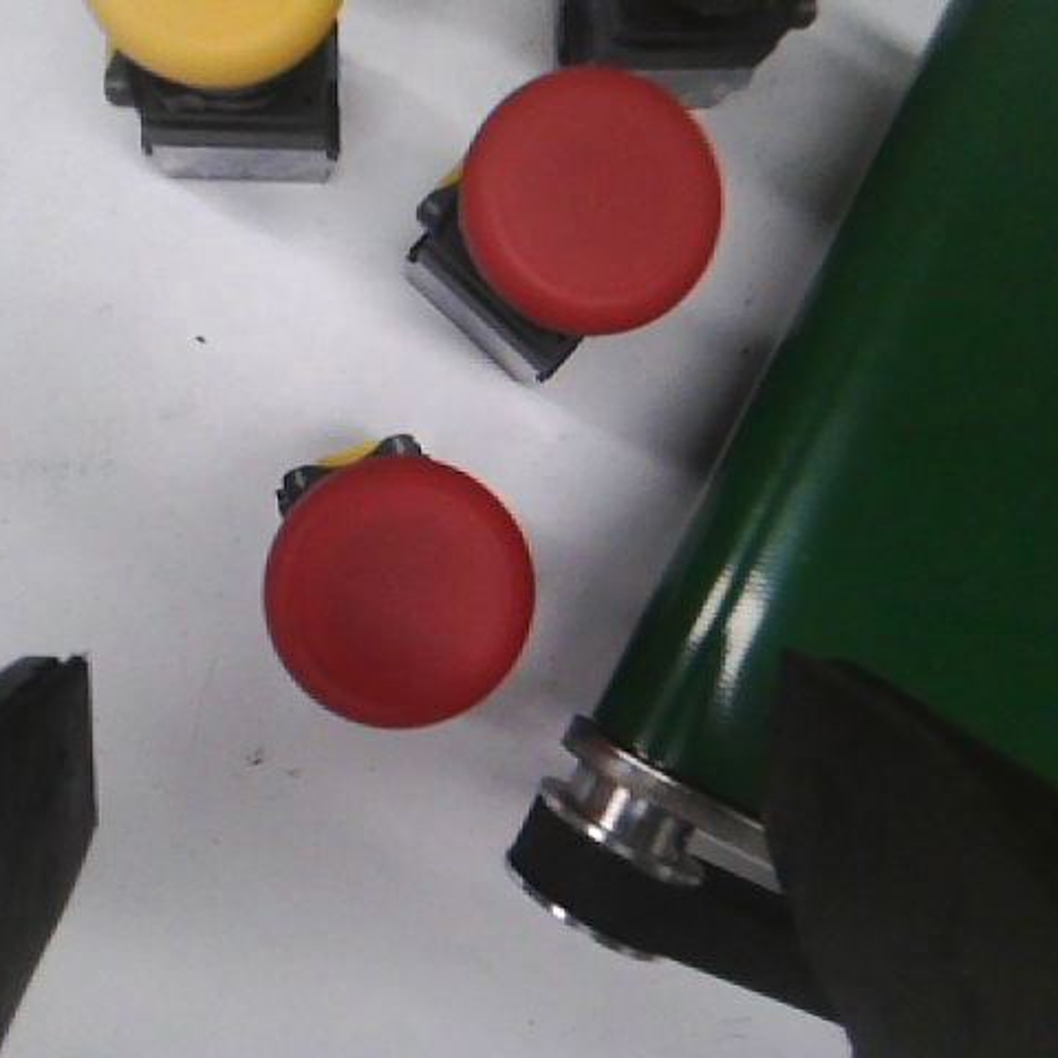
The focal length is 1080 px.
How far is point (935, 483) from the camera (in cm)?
16.9
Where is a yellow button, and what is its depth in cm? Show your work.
Pixel: (192, 42)
Endpoints: (113, 44), (316, 44)
Apparent size = 316 - 113 = 203 px
Physical size ≈ 2.8 cm
Depth = focal length · physical size / apparent size = 1080 · 2.8 / 203 = 14.9 cm
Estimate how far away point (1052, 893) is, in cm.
7.1
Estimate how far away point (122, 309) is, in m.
0.221
